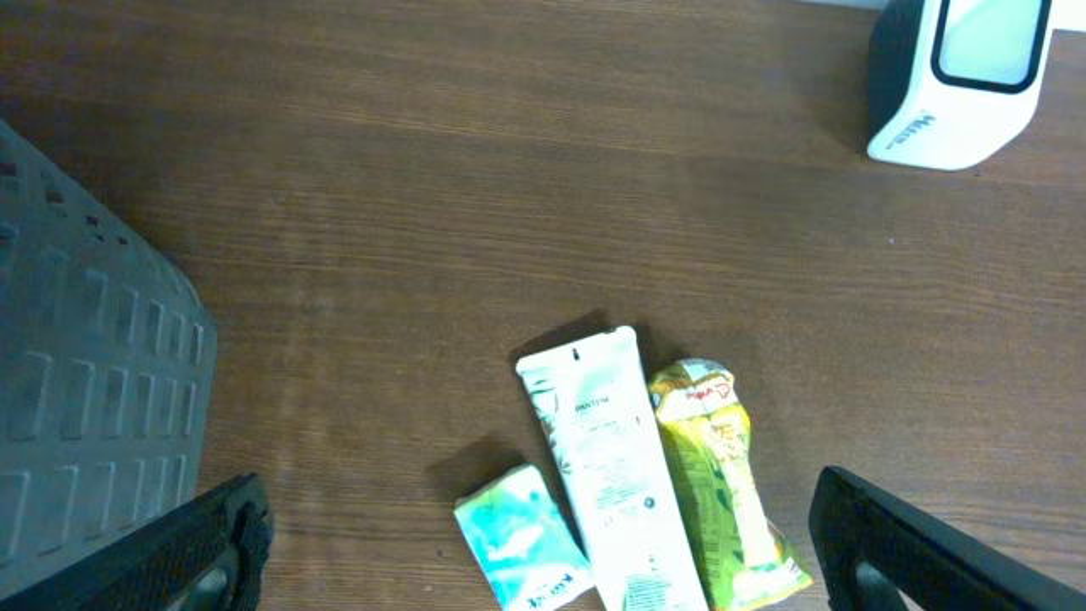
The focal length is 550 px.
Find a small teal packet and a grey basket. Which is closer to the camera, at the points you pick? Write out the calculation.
Small teal packet: pixel (530, 557), depth ≈ 30.4 cm
Grey basket: pixel (107, 325), depth ≈ 21.4 cm
Compare the depths: 21.4 < 30.4
Answer: grey basket
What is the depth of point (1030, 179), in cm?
42.8
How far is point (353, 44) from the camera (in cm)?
40.0
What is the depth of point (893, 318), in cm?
38.9
